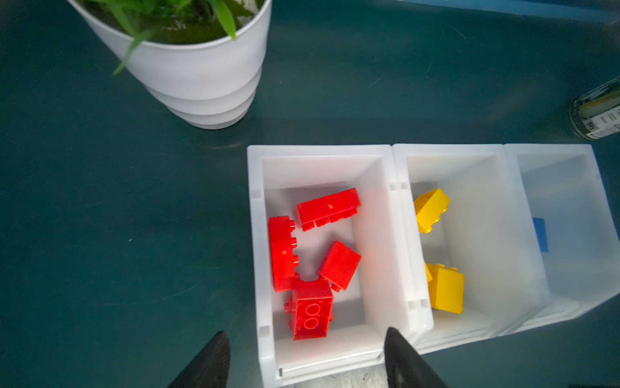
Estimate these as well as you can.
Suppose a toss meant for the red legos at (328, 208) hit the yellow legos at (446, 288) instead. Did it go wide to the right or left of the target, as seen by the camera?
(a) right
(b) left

a

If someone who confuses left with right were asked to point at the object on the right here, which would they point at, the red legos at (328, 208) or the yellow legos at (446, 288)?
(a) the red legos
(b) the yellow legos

a

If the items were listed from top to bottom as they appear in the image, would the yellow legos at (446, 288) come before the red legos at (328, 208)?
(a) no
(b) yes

a

